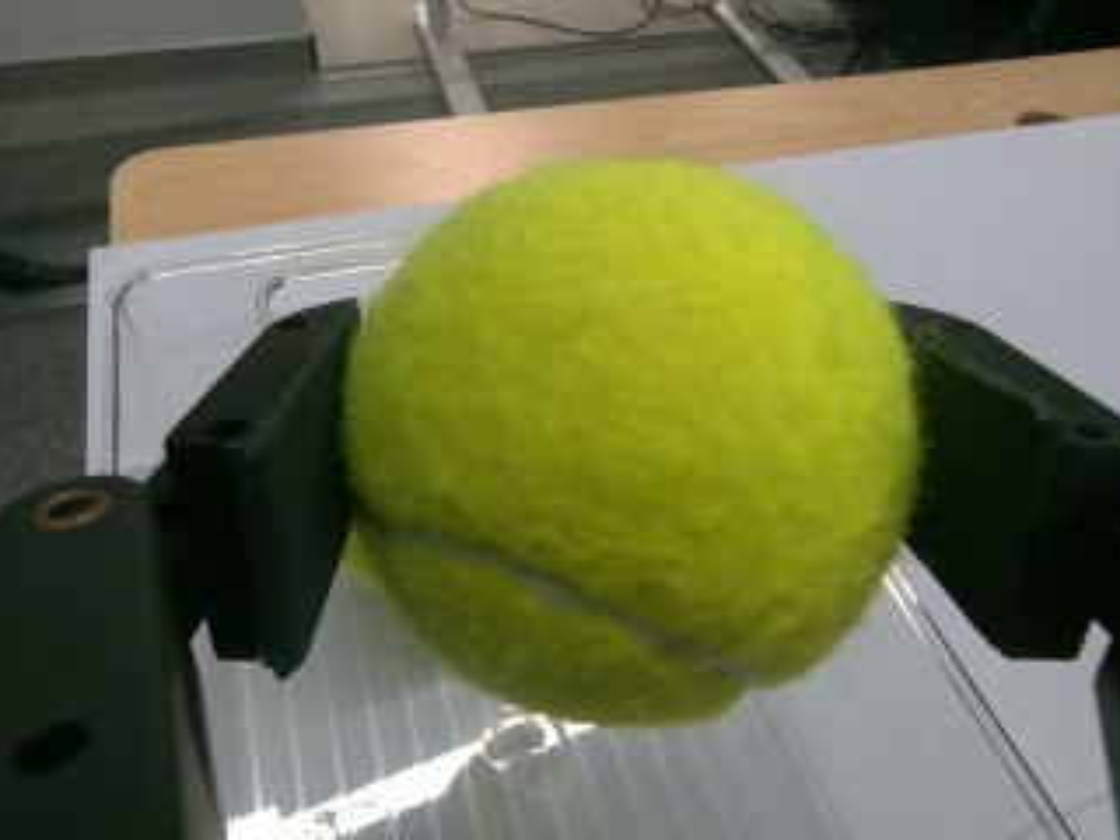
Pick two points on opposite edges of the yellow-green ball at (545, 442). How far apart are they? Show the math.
True size ≈ 6.9 cm
Opposite edges: (344, 442), (918, 442)
Apparent size = 918 - 344 = 574 px
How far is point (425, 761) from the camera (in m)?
0.200
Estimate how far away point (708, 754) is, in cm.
20.8
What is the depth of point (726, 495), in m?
0.076
